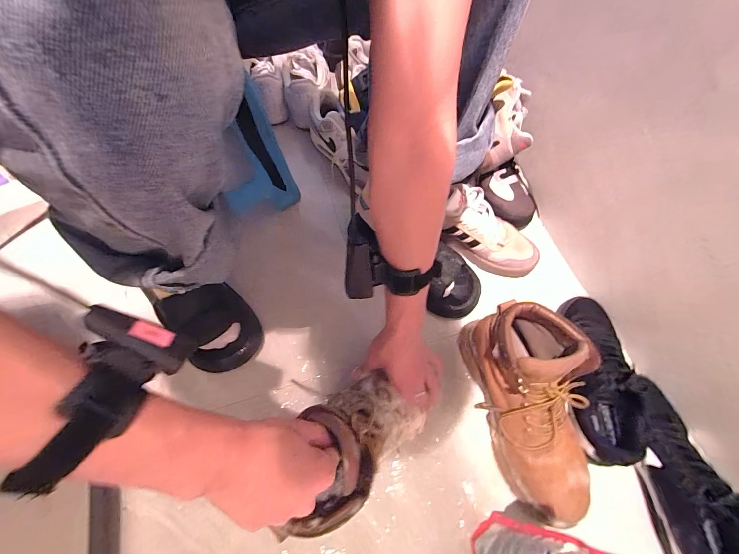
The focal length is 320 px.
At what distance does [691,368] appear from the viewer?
0.443m

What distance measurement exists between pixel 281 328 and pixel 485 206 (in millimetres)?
422

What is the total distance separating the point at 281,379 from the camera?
517 millimetres

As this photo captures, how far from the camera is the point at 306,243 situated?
2.098ft

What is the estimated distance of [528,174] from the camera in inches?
25.27

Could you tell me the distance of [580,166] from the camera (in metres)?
0.538

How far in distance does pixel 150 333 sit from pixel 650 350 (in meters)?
0.653

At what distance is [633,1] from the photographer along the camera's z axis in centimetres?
42.3

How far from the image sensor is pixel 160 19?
119 mm

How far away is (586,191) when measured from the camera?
53.5cm

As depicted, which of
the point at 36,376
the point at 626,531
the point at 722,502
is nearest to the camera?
the point at 36,376

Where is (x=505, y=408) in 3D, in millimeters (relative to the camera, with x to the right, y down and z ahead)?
(183, 176, 424)

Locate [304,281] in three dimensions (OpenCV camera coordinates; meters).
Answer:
(-0.124, 0.009, 0.602)

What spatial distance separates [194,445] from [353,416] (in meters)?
0.170

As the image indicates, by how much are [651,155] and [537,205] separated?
0.208 m

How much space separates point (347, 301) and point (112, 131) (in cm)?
46.9

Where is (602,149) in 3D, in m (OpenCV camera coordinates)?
(0.365, -0.200, 0.494)

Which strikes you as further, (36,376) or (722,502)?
(722,502)

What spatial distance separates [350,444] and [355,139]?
51.4 cm

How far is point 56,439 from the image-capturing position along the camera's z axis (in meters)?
0.167

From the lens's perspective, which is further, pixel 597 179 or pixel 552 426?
pixel 597 179

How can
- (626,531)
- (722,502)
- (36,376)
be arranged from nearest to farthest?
(36,376) → (722,502) → (626,531)

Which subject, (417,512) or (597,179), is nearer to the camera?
(417,512)
